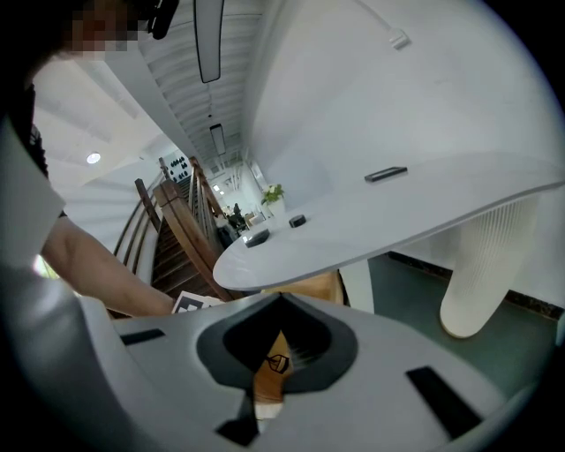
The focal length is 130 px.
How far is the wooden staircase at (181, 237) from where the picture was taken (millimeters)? Approx. 798 millimeters.
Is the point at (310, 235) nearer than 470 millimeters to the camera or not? Yep.
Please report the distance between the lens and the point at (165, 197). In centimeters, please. Approx. 73 centimeters.
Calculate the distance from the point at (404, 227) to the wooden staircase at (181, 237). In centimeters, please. Approx. 111 centimeters.
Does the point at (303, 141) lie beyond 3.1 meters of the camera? Nope.
